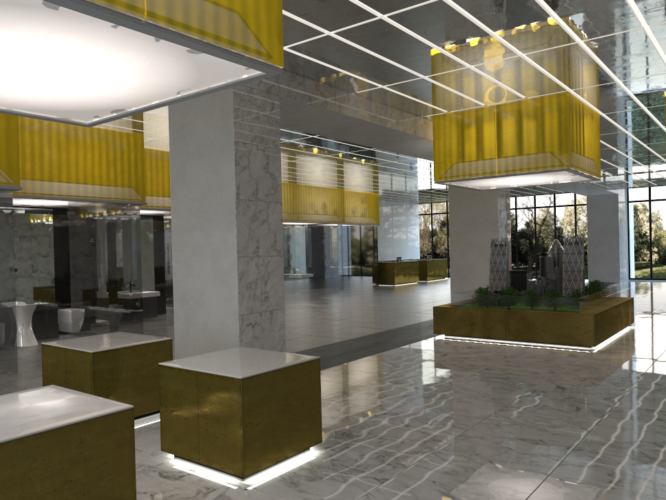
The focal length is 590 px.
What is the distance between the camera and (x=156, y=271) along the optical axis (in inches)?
880

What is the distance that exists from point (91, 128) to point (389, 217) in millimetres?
33226

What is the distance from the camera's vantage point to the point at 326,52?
34.9 ft

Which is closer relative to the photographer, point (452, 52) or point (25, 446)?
point (25, 446)

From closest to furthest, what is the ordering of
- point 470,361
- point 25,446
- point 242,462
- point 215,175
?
point 25,446 < point 242,462 < point 215,175 < point 470,361

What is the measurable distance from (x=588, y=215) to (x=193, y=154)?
3620 centimetres

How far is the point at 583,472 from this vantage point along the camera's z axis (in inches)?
283

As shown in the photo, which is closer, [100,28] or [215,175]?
[100,28]

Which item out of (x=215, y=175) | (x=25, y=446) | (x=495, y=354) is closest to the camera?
(x=25, y=446)

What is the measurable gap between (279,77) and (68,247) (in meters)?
9.76

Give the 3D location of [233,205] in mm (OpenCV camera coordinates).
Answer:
(-1679, -763, 10067)

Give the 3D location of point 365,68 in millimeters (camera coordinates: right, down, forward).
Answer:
(584, -3464, 11809)

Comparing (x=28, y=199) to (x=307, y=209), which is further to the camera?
(x=307, y=209)

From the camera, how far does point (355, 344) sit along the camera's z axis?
51.5 ft

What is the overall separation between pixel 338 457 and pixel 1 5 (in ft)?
19.4

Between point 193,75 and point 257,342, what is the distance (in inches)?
237

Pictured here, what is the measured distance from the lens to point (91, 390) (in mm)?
7446

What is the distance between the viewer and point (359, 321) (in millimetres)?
20736

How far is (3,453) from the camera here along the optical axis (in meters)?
3.77

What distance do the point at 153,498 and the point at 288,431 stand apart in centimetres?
177

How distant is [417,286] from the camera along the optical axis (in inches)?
1524

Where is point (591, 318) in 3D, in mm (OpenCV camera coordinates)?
(5691, 1565, 15292)

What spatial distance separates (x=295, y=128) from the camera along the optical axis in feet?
47.0
